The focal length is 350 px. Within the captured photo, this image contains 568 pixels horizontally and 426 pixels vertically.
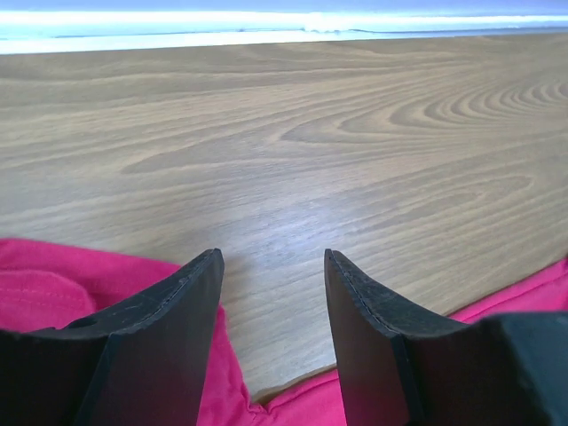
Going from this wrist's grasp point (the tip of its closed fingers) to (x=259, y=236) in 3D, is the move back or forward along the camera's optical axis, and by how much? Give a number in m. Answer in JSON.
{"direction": "forward", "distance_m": 0.068}

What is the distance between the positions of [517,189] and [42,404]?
0.35 metres

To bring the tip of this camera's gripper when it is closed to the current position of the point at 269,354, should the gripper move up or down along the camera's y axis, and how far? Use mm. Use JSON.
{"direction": "down", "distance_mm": 67}

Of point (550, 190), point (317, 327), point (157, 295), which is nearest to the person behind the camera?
point (157, 295)

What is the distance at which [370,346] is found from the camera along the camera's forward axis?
0.07 meters

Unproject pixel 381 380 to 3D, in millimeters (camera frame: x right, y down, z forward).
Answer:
(17, 29, 62)

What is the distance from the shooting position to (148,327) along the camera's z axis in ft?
0.23

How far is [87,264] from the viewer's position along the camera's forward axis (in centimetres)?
18.0

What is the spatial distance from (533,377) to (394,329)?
0.117ft

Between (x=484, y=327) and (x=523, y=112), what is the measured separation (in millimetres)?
363

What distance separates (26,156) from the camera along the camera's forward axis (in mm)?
178

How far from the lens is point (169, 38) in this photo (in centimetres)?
21.2

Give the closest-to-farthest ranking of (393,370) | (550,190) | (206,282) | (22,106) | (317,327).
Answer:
(393,370), (206,282), (22,106), (317,327), (550,190)

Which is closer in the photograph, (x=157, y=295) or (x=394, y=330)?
(x=394, y=330)

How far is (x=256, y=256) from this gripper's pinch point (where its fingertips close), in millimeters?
67

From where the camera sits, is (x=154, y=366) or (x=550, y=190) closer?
(x=154, y=366)

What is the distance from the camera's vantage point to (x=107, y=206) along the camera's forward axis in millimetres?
189

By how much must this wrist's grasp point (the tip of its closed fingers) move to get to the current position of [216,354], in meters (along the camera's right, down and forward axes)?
(-0.034, 0.060, 0.044)

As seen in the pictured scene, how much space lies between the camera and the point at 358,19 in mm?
264

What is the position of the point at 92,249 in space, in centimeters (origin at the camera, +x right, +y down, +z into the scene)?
(-10.3, 1.7, 18.4)

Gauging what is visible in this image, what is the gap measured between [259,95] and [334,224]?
0.10 metres

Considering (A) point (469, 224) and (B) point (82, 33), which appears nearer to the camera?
(B) point (82, 33)

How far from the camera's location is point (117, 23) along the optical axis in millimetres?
201

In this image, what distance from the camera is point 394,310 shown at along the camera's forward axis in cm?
8.2

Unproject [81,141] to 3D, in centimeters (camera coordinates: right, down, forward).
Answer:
(-11.2, -4.2, 18.8)

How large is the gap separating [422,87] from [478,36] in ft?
0.30

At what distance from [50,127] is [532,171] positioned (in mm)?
375
